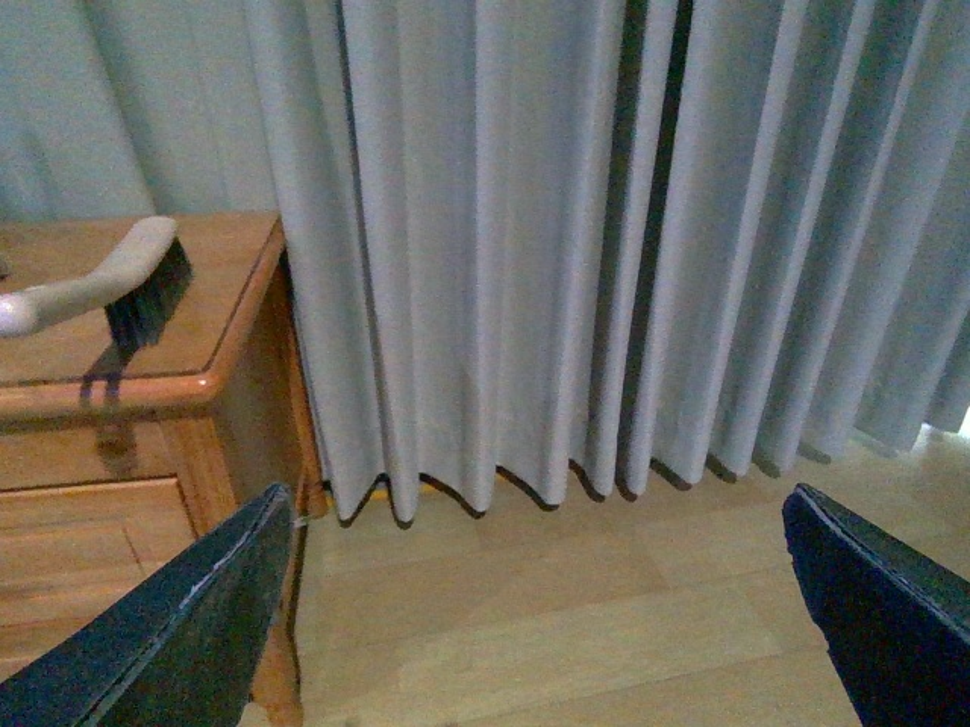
Operator: Give me the fingertip distance to the pale brush handle at (x=32, y=309). In meters, please.
Robot: 0.330
